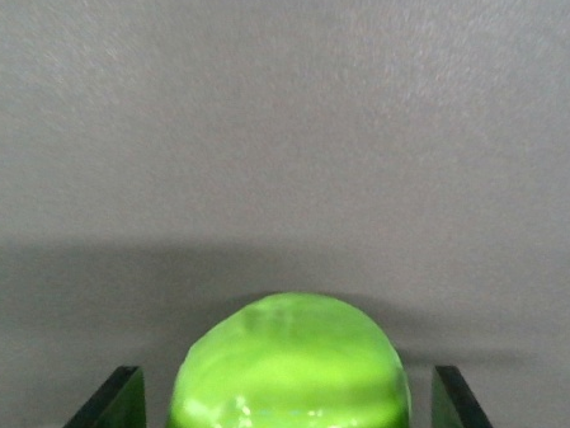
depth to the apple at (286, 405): 11.5 centimetres
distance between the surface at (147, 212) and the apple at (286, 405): 9.4 centimetres
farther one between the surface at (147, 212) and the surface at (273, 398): the surface at (147, 212)
